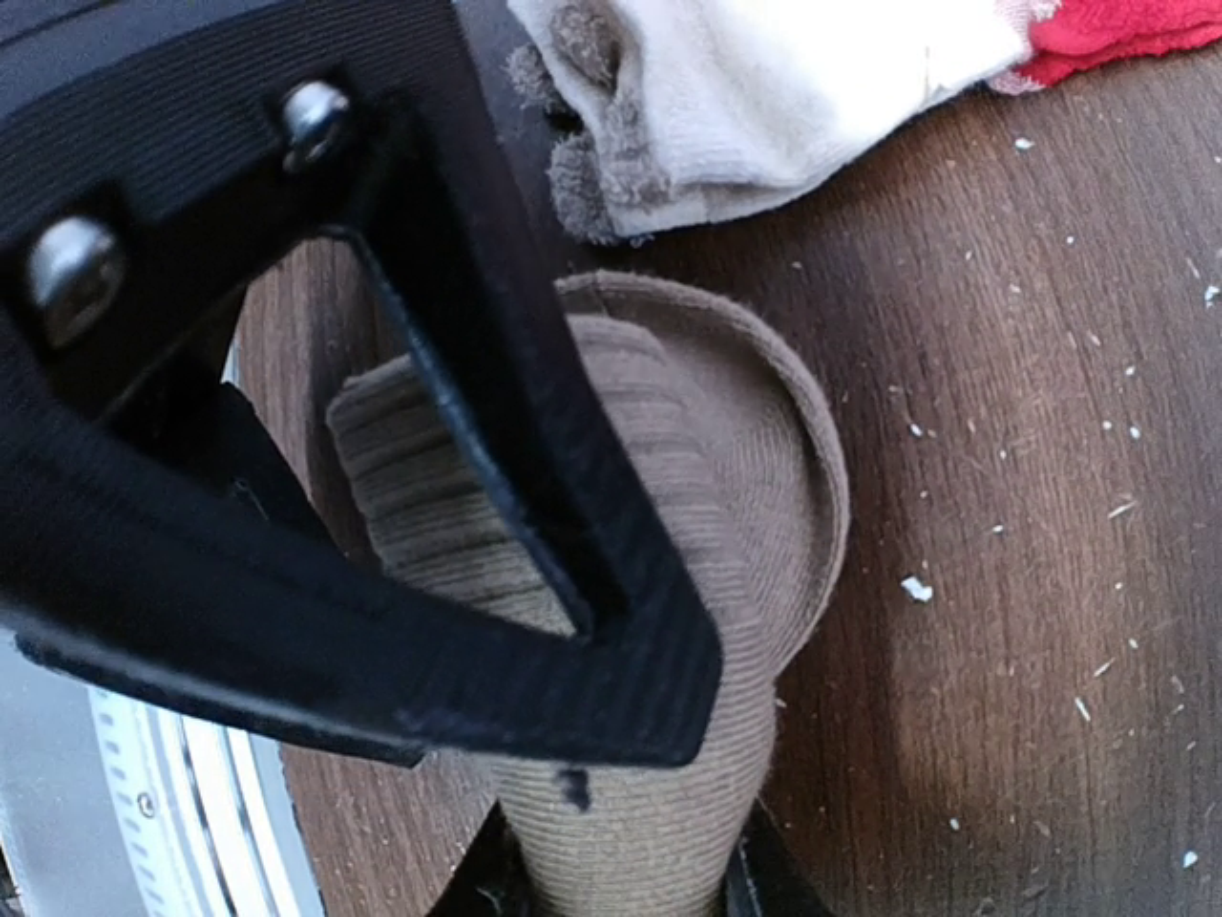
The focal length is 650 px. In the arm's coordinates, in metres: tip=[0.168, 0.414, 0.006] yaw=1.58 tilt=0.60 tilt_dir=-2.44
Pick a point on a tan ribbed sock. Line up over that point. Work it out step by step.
Tan ribbed sock: pixel (736, 453)
Where the gripper would land: (630, 804)
Gap right in the image ~ 0.019 m
Gap up in the image ~ 0.055 m
Image right, in the arm's axes = (cos(yaw), sin(yaw)) = (cos(1.58), sin(1.58)) = (-0.009, 1.000)
Image up, in the arm's axes = (-sin(yaw), cos(yaw)) = (-1.000, -0.009)
Move = gap right * image right + gap up * image up = 0.019 * (-0.009, 1.000) + 0.055 * (-1.000, -0.009) = (-0.055, 0.019) m
New position = tip + move = (0.168, 0.414) + (-0.055, 0.019) = (0.113, 0.433) m
Length of the move = sqrt((-0.055)**2 + 0.019**2) = 0.058 m
Lined up to begin with (within 0.02 m)? 0.058 >= 0.02, so no
